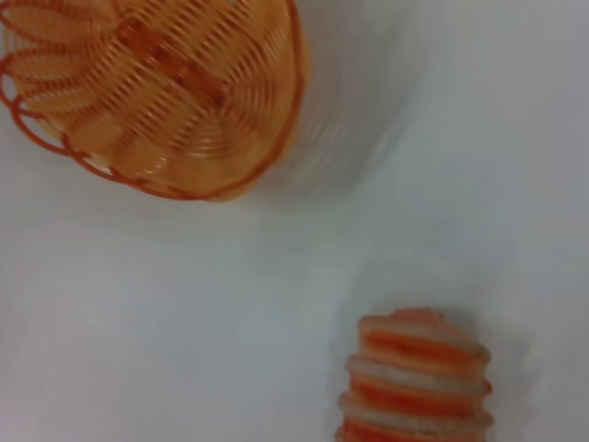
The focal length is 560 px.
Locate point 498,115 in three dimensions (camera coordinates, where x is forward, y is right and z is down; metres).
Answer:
(0.254, 0.089, -0.048)

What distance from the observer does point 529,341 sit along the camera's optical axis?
0.24m

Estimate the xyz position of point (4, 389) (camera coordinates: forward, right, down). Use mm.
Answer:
(313, -165, 93)

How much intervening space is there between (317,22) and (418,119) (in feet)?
0.25

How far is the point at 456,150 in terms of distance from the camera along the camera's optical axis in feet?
0.84

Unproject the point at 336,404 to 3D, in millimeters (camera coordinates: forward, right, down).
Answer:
(258, 16, 84)

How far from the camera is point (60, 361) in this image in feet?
0.99

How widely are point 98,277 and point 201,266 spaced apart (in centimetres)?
6.2

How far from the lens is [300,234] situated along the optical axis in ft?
0.90

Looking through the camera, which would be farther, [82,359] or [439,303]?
[82,359]

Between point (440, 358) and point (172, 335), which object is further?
point (172, 335)

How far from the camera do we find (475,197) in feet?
0.83

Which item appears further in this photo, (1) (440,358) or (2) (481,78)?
(2) (481,78)

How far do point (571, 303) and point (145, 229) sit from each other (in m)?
0.21

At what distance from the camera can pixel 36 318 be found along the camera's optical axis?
0.31 meters

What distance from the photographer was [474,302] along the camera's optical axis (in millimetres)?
246

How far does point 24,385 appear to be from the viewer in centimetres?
30.9

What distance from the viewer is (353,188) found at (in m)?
0.27

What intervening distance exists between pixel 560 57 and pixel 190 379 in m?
0.23

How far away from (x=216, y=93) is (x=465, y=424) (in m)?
0.19

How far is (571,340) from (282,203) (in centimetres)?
14.2
